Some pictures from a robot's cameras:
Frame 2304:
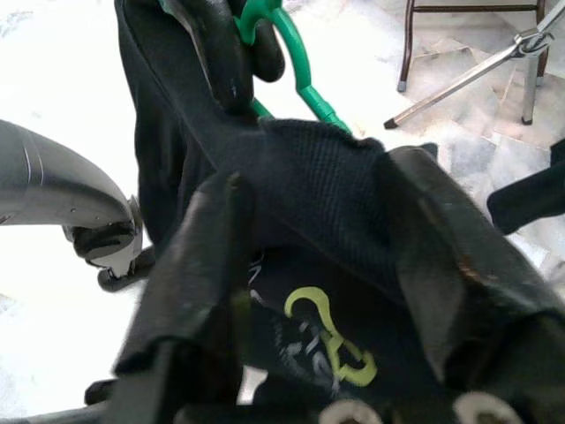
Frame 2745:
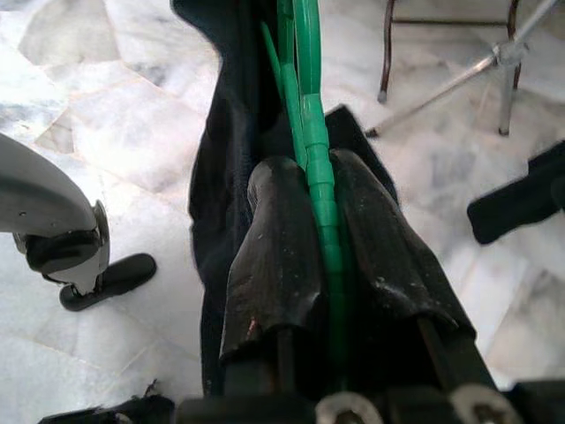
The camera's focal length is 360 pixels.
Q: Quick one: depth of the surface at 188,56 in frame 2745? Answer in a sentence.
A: Its depth is about 40.3in.
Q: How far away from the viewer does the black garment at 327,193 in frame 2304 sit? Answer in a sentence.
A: I'd estimate 3.6in.
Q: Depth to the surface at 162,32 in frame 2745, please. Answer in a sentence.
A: I'd estimate 41.3in.
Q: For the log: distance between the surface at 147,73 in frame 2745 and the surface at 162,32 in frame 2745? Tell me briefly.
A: ~6.6in
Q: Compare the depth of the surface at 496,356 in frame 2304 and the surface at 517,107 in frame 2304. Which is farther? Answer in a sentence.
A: It would be the surface at 517,107 in frame 2304.
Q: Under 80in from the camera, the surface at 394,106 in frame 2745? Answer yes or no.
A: yes
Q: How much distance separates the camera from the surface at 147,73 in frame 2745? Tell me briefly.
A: 38.5in or so.
